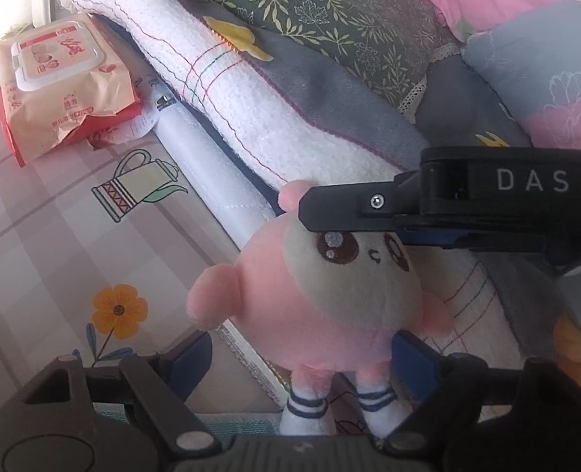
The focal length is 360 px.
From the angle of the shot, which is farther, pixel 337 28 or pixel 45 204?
pixel 337 28

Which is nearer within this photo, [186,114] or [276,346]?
[276,346]

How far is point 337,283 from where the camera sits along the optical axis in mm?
140

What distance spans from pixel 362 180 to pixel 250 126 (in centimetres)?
8.2

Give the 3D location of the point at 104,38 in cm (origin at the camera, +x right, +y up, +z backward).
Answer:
(-17.4, 18.5, -26.7)

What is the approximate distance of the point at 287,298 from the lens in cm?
14.1

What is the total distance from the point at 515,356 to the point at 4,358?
0.337 m

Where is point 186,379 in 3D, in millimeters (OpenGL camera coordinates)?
(-35, -47, -109)

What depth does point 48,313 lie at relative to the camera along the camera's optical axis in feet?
0.618

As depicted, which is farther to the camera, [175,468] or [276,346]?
[276,346]

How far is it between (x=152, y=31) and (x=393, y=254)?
0.250 meters

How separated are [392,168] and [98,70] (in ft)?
0.768

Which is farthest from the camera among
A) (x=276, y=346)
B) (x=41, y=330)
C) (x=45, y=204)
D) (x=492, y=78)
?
(x=492, y=78)

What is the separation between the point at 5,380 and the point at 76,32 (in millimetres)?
301

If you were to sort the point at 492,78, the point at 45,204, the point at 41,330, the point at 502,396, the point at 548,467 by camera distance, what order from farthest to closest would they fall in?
the point at 492,78, the point at 45,204, the point at 41,330, the point at 502,396, the point at 548,467

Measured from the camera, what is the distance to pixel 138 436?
0.189ft

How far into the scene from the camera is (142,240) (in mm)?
233

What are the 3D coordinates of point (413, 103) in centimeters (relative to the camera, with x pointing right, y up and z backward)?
(12.8, 14.1, -34.5)

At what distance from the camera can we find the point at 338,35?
29.6cm

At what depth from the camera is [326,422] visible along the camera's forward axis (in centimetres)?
15.1

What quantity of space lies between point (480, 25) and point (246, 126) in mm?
477

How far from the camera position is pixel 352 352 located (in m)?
0.140

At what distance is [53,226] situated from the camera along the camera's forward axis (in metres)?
0.219
